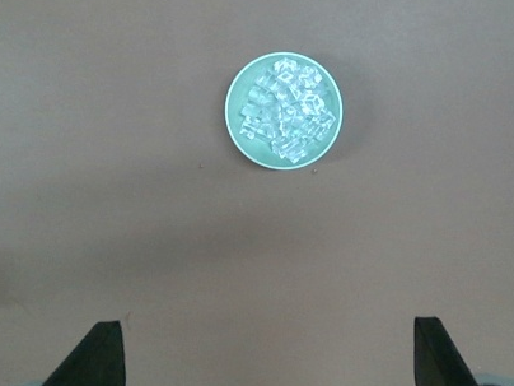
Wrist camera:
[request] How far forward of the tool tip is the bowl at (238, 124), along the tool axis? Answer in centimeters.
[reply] 42.6 cm or so.
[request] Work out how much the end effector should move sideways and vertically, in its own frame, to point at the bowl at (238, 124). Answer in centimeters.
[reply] Go 6.0 cm left and 3.9 cm up.
